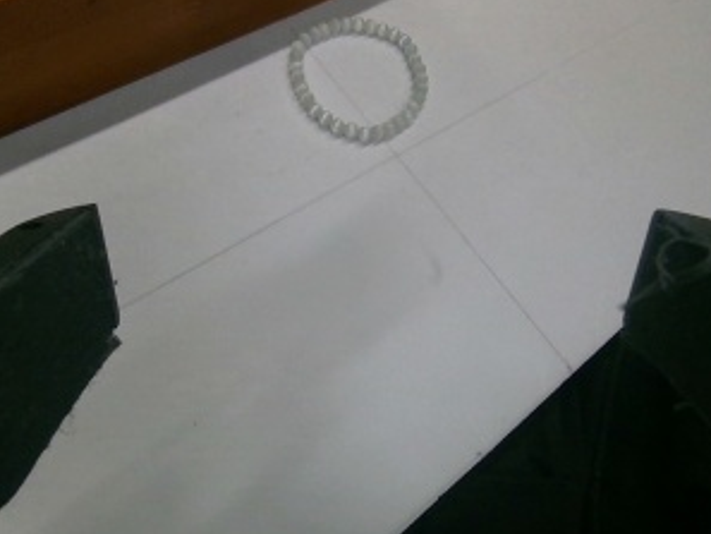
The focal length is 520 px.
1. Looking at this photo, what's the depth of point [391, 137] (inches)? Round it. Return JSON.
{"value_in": 8}
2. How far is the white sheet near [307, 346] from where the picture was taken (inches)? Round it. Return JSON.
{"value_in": 7}
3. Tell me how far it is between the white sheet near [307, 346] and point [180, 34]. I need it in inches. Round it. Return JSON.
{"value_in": 5}
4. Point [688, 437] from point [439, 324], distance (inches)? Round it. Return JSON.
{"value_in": 4}
